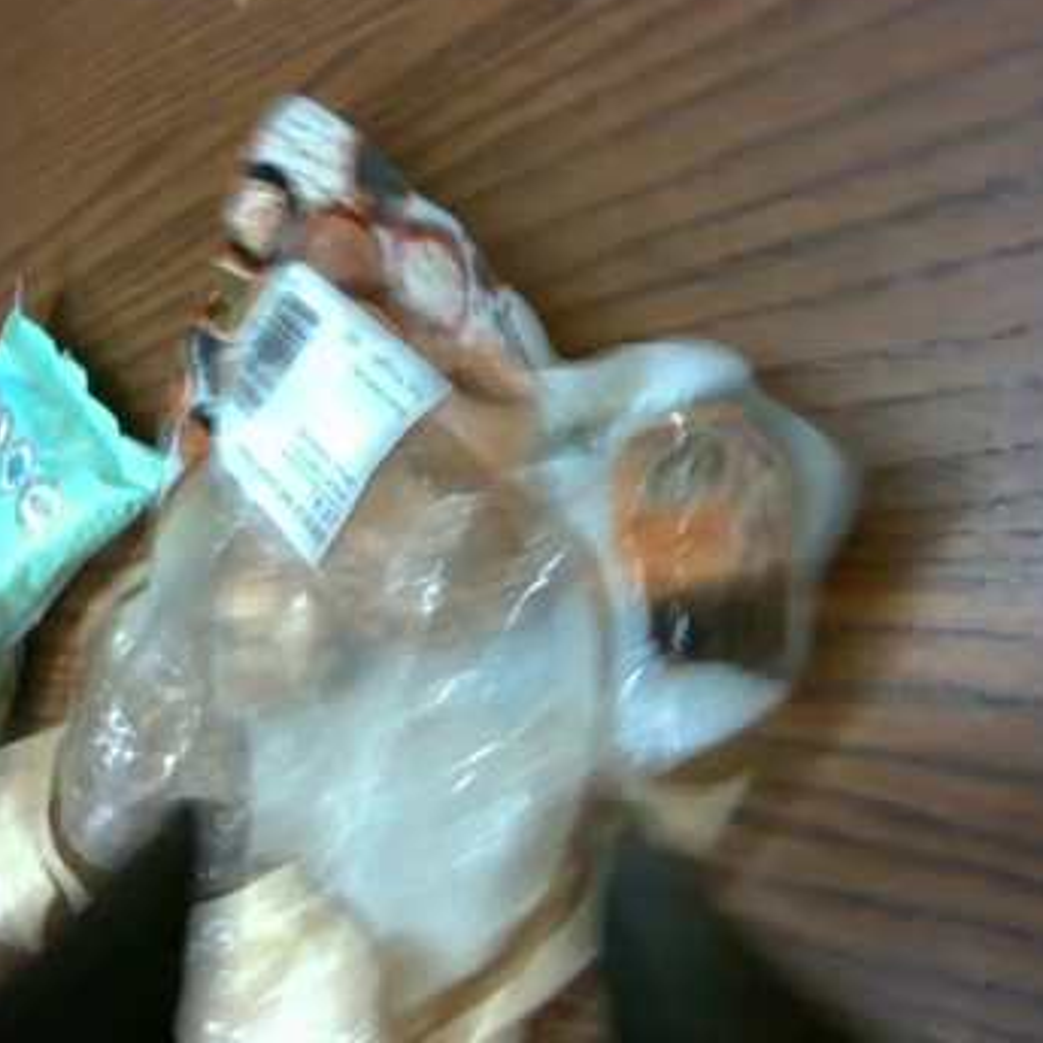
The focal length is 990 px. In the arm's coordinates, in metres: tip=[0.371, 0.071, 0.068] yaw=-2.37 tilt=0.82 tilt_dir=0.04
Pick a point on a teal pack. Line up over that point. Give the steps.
Teal pack: at (43, 483)
Where the gripper would land: (709, 741)
Gap right in the picture ≈ -0.163 m
Gap up in the picture ≈ 0.049 m
Picture right, in the arm's axes = (cos(yaw), sin(yaw)) = (cos(-2.37), sin(-2.37)) = (-0.717, -0.697)
Picture up, in the arm's axes = (-sin(yaw), cos(yaw)) = (0.697, -0.717)
Move = gap right × picture right + gap up × picture up = -0.163 × (-0.717, -0.697) + 0.049 × (0.697, -0.717) = (0.151, 0.078) m
Goal = tip + move = (0.371, 0.071) + (0.151, 0.078) = (0.522, 0.149) m
Distance to move = √(0.151² + 0.078²) = 0.170 m
Lined up before the move (within 0.02 m)? 0.170 ≥ 0.02, so no
